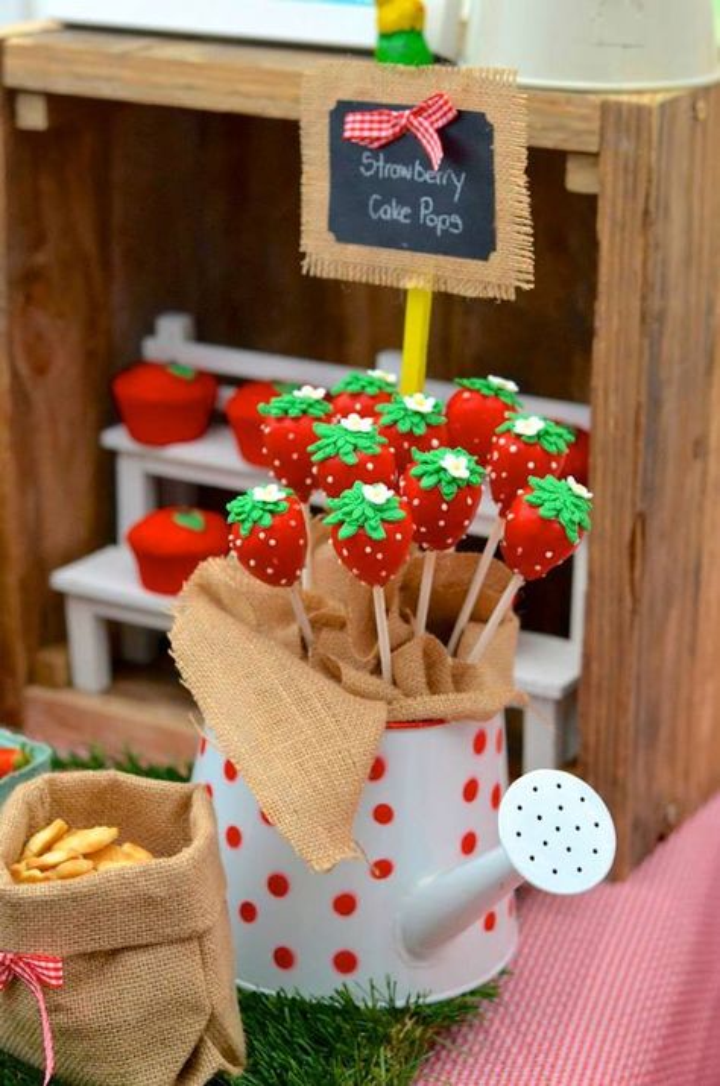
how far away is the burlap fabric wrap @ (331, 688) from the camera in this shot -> Close to 1.19 metres.
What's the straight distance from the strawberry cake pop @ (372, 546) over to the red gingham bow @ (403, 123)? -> Roughly 0.24 metres in a straight line.
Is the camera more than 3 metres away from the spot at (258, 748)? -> No.
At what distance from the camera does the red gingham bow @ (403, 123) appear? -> 1.26 metres or so.
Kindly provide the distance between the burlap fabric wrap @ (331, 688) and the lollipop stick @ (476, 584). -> roughly 0.09 metres
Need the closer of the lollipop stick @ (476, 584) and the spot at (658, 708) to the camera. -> That's the lollipop stick @ (476, 584).
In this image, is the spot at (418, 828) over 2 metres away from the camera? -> No.
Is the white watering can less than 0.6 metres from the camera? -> No.
